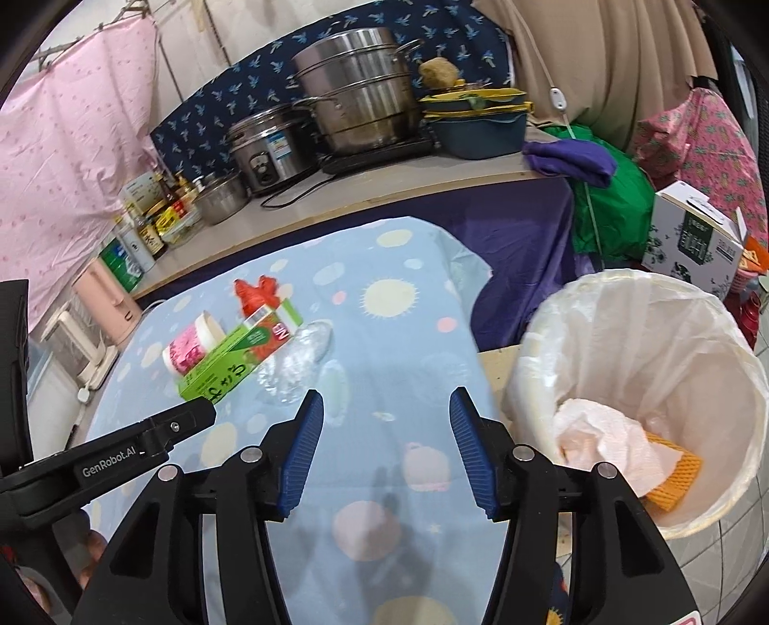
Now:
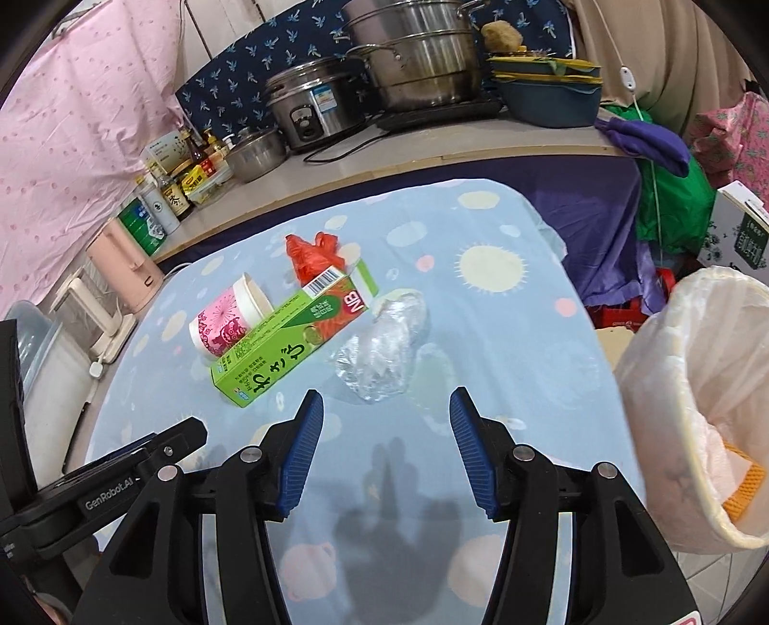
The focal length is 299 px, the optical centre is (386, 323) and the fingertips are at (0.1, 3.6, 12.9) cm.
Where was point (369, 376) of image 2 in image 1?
[284, 384]
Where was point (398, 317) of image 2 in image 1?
[305, 340]
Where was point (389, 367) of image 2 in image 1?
[297, 378]
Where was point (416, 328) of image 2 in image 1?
[319, 348]
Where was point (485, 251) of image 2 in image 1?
[387, 284]
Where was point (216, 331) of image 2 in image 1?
[183, 356]
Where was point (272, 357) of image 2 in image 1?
[222, 374]
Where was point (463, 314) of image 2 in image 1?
[360, 336]
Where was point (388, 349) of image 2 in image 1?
[297, 364]
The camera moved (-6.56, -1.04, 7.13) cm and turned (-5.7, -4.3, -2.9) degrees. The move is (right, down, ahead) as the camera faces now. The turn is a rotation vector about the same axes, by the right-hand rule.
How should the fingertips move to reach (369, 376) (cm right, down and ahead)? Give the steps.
Same point in image 1: (284, 384)
Lens distortion: too large to triangulate
Estimated depth ≈ 20.2 cm
Right of the camera = (x - centre x) × depth / focal length = (369 - 386) × 20.2 / 299 = -1.1 cm
Down from the camera = (y - centre y) × depth / focal length = (376 - 323) × 20.2 / 299 = 3.6 cm
Offset = (right, down, depth) - fingertips = (-1.1, 3.6, 20.2) - (0.1, 3.6, 12.9) = (-1.2, 0.0, 7.3) cm
Between the fingers? no
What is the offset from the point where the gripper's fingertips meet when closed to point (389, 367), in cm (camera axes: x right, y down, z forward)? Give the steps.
Same point in image 1: (297, 378)
Lens distortion: small
Without the rotation = (297, 378) rotated by (5.7, 4.3, 2.9) degrees = (320, 343)
Shift in x = 320 - 389 = -69 px
Pixels from centre = 320 - 386 = -66 px
Depth = (focal length × move right - pixels from centre × move ahead) / shift = (299 × (-6.56) - (-66) × 7.13) / (-69) = (-1961.44 - (-470.58)) / (-69) = -1490.86 / (-69) = 21.6 cm
Right of the camera = (x - centre x) × depth / focal length = (389 - 386) × 21.6 / 299 = 0.2 cm
Down from the camera = (y - centre y) × depth / focal length = (367 - 323) × 21.6 / 299 = 3.2 cm
Offset = (right, down, depth) - fingertips = (0.2, 3.2, 21.6) - (0.1, 3.6, 12.9) = (0.1, -0.4, 8.7) cm
Between the fingers? no
